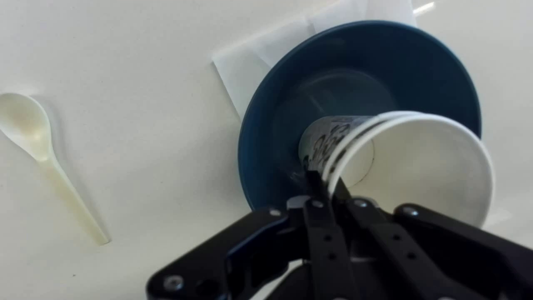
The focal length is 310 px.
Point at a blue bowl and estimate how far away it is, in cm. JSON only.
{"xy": [372, 68], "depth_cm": 25.1}
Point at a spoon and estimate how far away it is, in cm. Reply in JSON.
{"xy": [25, 122], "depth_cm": 24.0}
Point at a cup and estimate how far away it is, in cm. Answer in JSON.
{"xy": [408, 157], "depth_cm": 20.6}
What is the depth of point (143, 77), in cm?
24.6
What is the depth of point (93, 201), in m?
0.27
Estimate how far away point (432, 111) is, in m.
0.25
